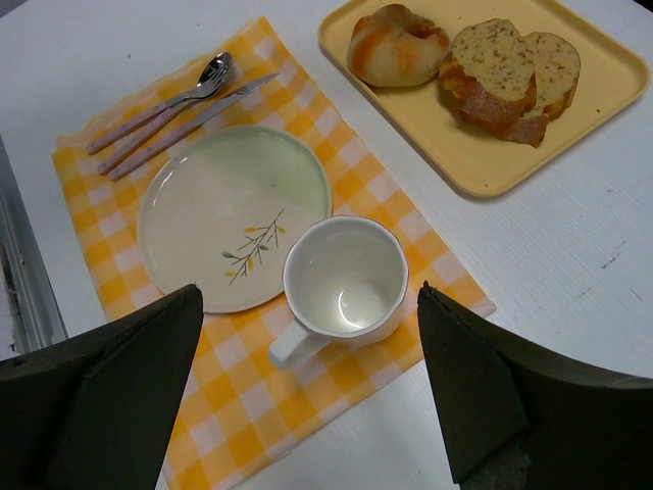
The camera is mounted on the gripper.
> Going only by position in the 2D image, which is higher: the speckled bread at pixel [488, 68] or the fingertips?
The speckled bread at pixel [488, 68]
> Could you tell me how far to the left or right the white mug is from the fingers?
0.021m right
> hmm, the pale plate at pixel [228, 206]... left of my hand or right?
Left
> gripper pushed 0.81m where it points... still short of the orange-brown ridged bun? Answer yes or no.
No
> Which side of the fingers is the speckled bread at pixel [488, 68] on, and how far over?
0.155m right
